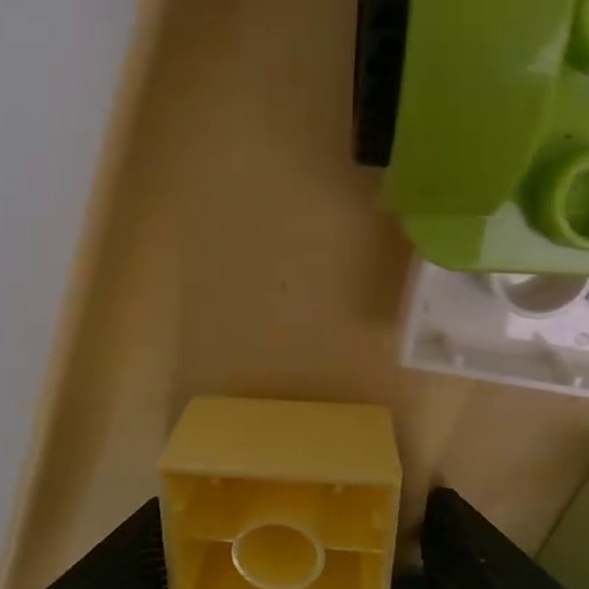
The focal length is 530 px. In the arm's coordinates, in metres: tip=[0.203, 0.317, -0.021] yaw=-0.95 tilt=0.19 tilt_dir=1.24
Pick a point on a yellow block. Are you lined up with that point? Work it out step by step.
Yellow block: pixel (277, 509)
Where the gripper would land: (302, 523)
Offset right in the image ≈ -0.001 m
Offset up in the image ≈ 0.016 m
Image right, in the arm's axes = (cos(yaw), sin(yaw)) = (cos(-0.95), sin(-0.95)) = (0.582, -0.813)
Image up, in the arm's axes = (-sin(yaw), cos(yaw)) = (0.813, 0.582)
Move = offset right × image right + offset up × image up = -0.001 × (0.582, -0.813) + 0.016 × (0.813, 0.582) = (0.012, 0.010) m
New position = tip + move = (0.203, 0.317) + (0.012, 0.010) = (0.215, 0.327) m
Length of the move = √(0.012² + 0.010²) = 0.016 m
Lined up (within 0.02 m)? 0.016 < 0.02, so yes
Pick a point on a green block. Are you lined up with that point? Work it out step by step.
Green block: pixel (506, 121)
Where the gripper would land: (302, 523)
Offset right in the image ≈ 0.024 m
Offset up in the image ≈ 0.066 m
Image right, in the arm's axes = (cos(yaw), sin(yaw)) = (cos(-0.95), sin(-0.95)) = (0.582, -0.813)
Image up, in the arm's axes = (-sin(yaw), cos(yaw)) = (0.813, 0.582)
Move = offset right × image right + offset up × image up = 0.024 × (0.582, -0.813) + 0.066 × (0.813, 0.582) = (0.068, 0.019) m
New position = tip + move = (0.203, 0.317) + (0.068, 0.019) = (0.271, 0.336) m
Length of the move = √(0.068² + 0.019²) = 0.071 m
Lined up (within 0.02 m)? 0.071 ≥ 0.02, so no
